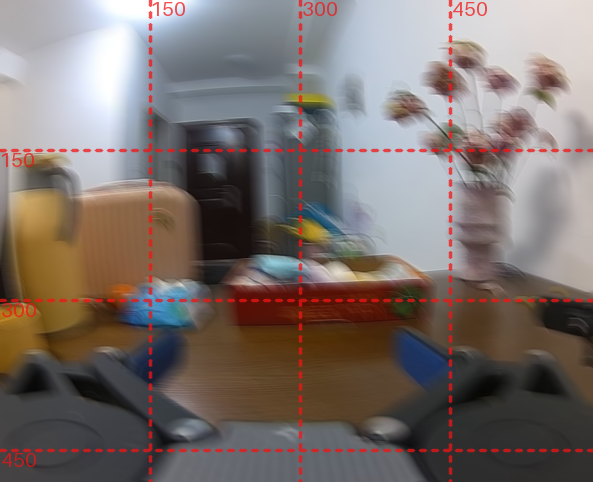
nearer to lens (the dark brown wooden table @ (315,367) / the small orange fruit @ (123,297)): The dark brown wooden table
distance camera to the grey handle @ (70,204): 45.7 cm
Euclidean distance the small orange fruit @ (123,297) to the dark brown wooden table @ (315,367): 39.6 cm
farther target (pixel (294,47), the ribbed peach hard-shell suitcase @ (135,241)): Pixel (294,47)
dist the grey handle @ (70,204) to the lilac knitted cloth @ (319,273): 43.9 cm
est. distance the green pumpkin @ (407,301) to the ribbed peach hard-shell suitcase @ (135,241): 53.3 cm
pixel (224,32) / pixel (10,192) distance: 275.0 cm
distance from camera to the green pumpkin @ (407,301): 52.4 cm
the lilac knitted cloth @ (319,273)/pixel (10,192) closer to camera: The lilac knitted cloth @ (319,273)
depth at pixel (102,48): 241.6 cm
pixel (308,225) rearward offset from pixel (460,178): 179.2 cm
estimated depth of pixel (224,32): 296.8 cm
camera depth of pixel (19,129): 236.1 cm
